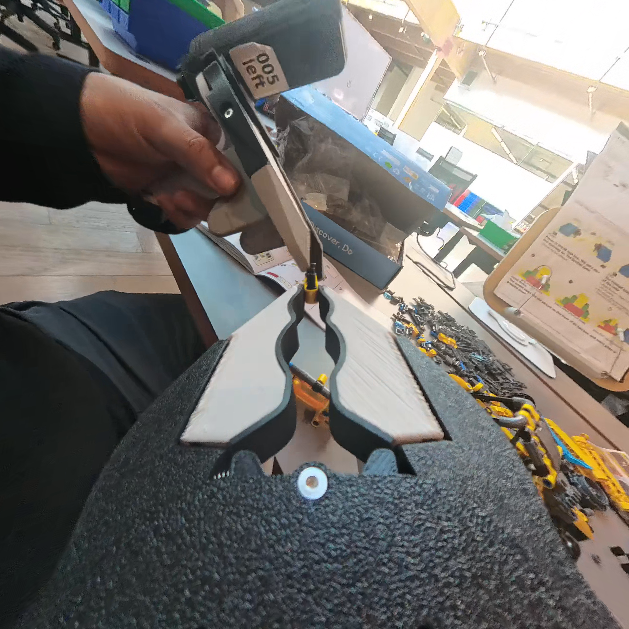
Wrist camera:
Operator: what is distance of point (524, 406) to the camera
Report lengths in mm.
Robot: 223
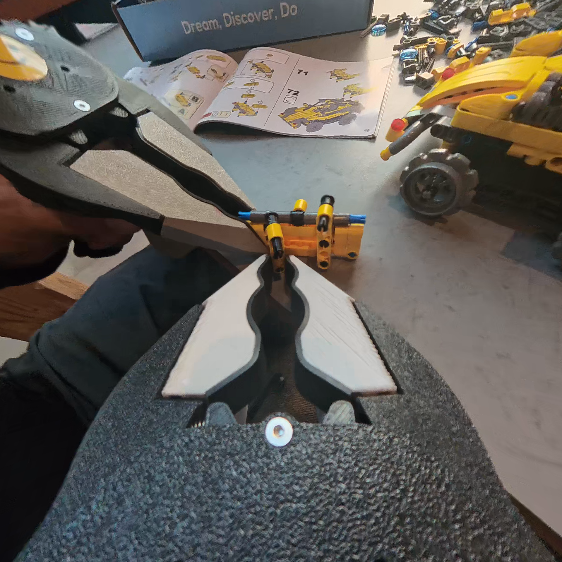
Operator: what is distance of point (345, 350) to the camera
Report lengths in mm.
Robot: 75
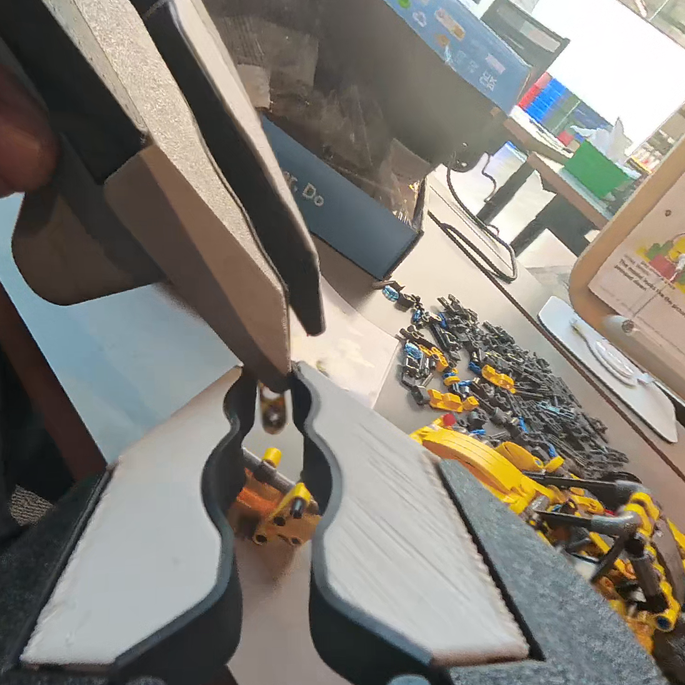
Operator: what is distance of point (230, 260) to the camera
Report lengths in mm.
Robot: 113
